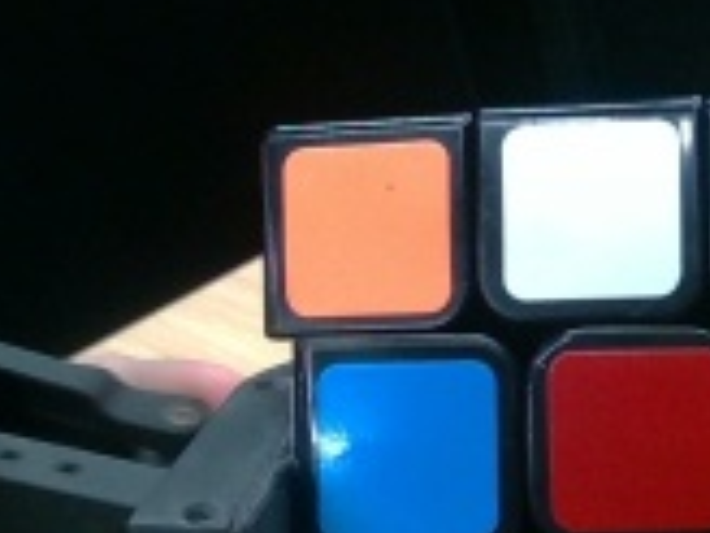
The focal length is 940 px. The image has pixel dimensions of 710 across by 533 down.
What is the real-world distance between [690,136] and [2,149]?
3.753 ft

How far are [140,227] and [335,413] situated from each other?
1.19 metres

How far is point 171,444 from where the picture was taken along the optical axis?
177 millimetres

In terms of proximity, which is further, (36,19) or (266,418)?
(36,19)

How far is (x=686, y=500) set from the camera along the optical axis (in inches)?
3.13

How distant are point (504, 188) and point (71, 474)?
11.1 centimetres

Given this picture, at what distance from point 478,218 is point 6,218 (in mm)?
1130

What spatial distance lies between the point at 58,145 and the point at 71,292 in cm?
16.9

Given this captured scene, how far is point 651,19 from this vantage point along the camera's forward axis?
4.856 feet

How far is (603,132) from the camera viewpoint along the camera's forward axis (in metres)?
0.09

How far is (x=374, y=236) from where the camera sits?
8.9 centimetres

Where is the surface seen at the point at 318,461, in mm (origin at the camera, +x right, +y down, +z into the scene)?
(-3, 18, 87)

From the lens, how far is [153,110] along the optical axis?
4.119 ft

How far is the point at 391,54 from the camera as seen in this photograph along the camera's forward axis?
148.0 cm

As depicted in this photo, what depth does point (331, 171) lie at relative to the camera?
0.09m

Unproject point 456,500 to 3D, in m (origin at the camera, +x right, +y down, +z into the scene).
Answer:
(0.009, 0.021, 0.084)

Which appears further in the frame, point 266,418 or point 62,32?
point 62,32

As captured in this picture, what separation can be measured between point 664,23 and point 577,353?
151.6 centimetres

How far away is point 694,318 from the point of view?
0.08m

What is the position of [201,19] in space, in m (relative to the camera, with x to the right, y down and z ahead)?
(-0.185, -0.310, 1.292)

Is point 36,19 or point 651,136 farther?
point 36,19
